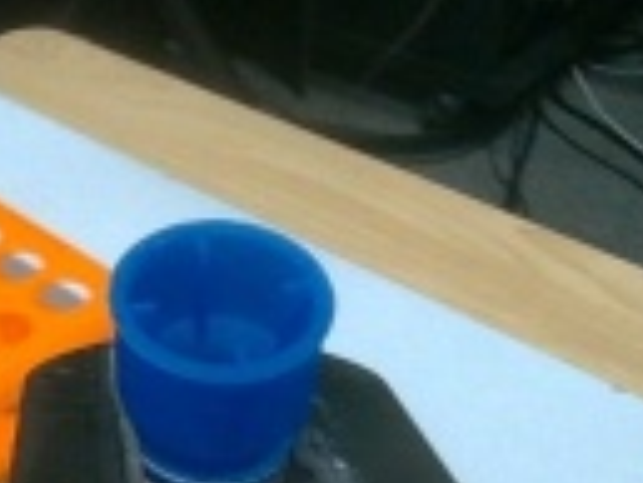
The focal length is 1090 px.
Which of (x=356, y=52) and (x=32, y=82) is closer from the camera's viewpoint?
(x=32, y=82)

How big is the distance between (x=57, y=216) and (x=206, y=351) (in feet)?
1.255

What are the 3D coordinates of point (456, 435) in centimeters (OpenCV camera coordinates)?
(4.1, 6.2, 35.6)

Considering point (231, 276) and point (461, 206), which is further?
point (461, 206)

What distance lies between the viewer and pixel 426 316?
406 millimetres

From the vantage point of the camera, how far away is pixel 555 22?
1.870 meters

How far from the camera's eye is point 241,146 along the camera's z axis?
1.744 ft

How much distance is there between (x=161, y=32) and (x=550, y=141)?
0.626 meters

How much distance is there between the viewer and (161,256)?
0.228 ft

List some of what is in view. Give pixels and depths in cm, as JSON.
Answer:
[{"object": "blue cap", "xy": [221, 385], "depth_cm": 6.5}]

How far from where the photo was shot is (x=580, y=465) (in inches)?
13.79

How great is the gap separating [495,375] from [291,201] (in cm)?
14.9

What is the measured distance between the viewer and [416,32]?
5.301 feet

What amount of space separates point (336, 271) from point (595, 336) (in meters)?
0.100

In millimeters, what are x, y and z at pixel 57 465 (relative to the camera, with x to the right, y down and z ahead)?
(-18, 15, 71)

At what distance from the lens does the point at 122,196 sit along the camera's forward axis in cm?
45.5

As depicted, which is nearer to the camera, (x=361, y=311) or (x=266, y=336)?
(x=266, y=336)

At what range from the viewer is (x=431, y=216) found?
1.624 feet
